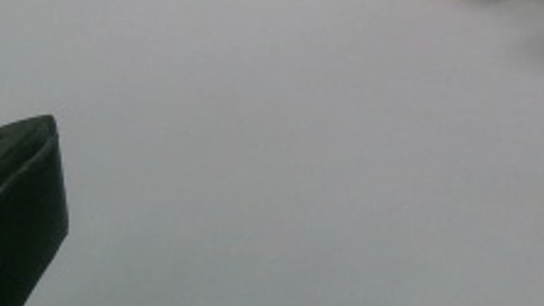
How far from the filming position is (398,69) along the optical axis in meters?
0.318

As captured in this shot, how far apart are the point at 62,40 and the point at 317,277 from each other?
0.232 m

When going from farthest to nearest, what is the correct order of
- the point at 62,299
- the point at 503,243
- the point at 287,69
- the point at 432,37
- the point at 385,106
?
the point at 432,37 > the point at 287,69 > the point at 385,106 > the point at 503,243 > the point at 62,299

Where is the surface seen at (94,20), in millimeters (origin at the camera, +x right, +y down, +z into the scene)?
(-123, -91, 355)

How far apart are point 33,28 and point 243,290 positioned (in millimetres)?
248

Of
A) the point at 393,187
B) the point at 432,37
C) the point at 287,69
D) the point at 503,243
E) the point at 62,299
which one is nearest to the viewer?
the point at 62,299

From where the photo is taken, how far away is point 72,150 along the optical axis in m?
0.252

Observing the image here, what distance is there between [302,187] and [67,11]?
0.233 m

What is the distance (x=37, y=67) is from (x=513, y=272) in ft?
0.882

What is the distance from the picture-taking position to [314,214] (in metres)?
0.227

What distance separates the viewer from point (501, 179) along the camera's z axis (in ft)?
0.809

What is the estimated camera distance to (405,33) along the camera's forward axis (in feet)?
1.157

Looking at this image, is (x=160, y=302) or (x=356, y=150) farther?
(x=356, y=150)

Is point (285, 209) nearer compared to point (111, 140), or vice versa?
point (285, 209)

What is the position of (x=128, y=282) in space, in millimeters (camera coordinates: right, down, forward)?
(-53, 47, 198)

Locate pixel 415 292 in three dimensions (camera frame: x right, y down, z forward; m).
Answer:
(0.052, 0.050, 0.200)

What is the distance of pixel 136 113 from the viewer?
10.87 inches

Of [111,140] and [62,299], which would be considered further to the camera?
[111,140]

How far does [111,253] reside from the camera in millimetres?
208

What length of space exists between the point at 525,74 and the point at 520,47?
33 mm

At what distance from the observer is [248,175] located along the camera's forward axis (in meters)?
0.244

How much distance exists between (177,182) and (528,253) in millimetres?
147

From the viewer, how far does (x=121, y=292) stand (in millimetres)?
195
